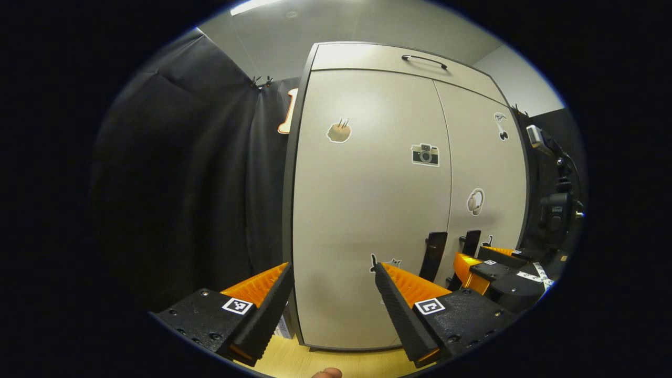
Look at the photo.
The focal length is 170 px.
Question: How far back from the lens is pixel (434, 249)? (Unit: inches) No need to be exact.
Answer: 8in

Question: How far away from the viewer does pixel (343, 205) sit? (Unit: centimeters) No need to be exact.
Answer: 24cm

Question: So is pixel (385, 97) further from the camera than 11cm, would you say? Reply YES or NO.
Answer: YES

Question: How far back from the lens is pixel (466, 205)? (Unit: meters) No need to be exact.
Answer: 0.23m

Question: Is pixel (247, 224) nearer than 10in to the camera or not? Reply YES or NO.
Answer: NO

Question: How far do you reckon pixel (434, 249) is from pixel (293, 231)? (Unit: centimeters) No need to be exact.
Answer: 21cm

